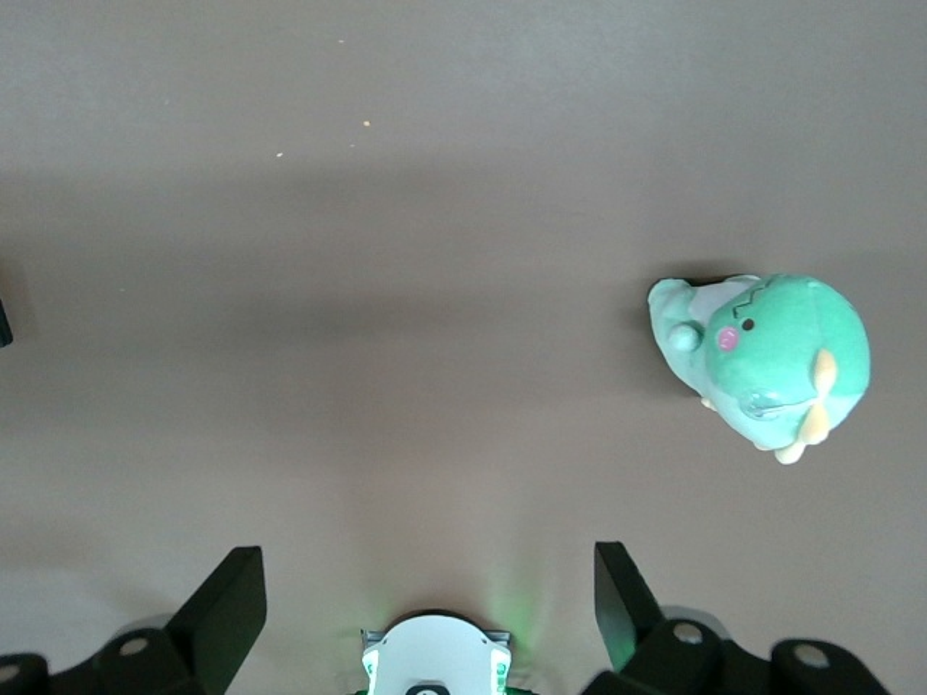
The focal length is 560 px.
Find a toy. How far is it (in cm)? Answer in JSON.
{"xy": [771, 348], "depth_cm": 36.6}
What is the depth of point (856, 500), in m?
0.611
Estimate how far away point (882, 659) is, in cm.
70.7
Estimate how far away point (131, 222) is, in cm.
50.4
